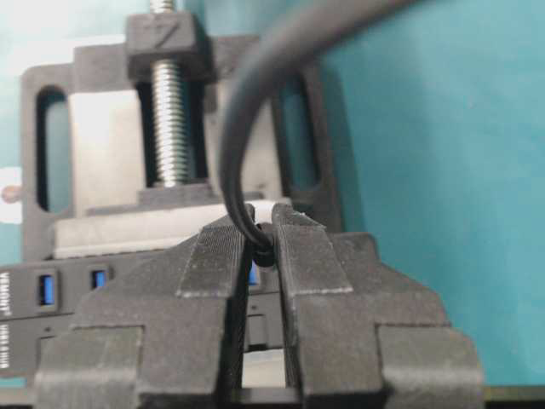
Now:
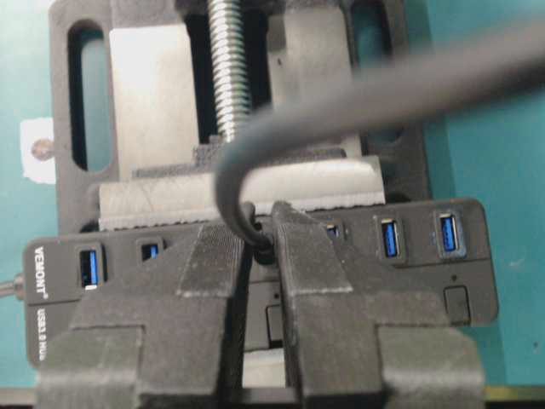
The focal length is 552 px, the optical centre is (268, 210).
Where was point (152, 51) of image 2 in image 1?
[107, 112]
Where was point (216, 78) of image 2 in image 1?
[158, 134]
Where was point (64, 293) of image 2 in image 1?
[23, 311]
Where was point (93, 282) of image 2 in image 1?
[48, 302]
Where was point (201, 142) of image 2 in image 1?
[144, 187]
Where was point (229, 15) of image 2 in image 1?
[171, 84]
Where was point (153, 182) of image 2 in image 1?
[103, 219]
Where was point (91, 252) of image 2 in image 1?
[48, 277]
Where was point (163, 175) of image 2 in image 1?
[111, 213]
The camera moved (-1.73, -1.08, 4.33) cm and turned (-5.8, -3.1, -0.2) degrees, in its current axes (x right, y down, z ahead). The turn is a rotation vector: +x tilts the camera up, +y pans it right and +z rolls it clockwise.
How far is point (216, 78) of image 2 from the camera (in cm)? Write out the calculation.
Match in image 1: (158, 134)
Lens distortion: small
With the camera's turn undone = (158, 134) rotated by (5.8, 3.1, 0.2) degrees = (187, 77)
Shift in x = 187 − 216 = -29 px
Pixels from centre = 187 − 268 = -81 px
Depth = (focal length × move right − pixels from centre × move ahead) / shift = (552 × (-1.73) − (-81) × 4.33) / (-29) = (-954.96 − (-350.73)) / (-29) = -604.23 / (-29) = 20.8 cm
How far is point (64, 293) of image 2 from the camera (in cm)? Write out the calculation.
Match in image 1: (23, 311)
Lens distortion: small
With the camera's turn undone = (23, 311) rotated by (5.8, 3.1, 0.2) degrees = (61, 252)
Shift in y = 252 − 293 = -41 px
Pixels from centre = 252 − 210 = 42 px
Depth = (focal length × move down − pixels from centre × move ahead) / shift = (552 × (-1.08) − 42 × 4.33) / (-41) = (-596.16 − 181.86) / (-41) = -778.02 / (-41) = 19.0 cm
